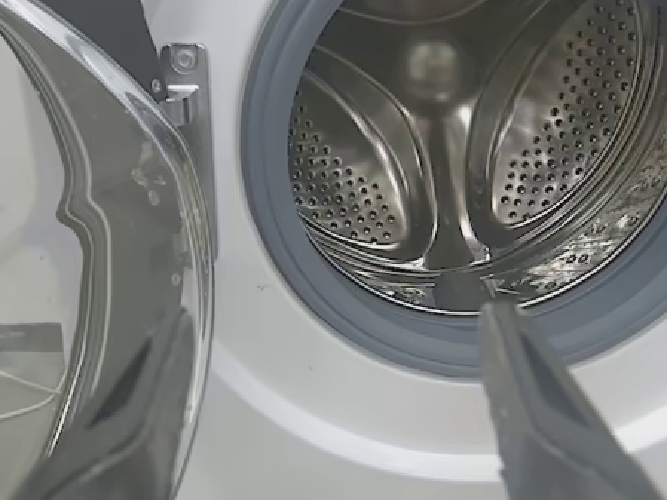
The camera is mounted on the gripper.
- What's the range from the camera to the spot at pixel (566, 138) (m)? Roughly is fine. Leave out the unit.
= 0.80
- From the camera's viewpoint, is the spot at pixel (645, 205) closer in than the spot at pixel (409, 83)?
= Yes.
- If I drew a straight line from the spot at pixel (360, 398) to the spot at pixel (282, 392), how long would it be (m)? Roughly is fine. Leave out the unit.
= 0.06
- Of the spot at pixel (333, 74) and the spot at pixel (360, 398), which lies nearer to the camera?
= spot at pixel (360, 398)
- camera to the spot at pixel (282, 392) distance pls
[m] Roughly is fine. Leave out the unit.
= 0.54
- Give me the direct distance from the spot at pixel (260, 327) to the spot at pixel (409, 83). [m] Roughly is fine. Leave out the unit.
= 0.42
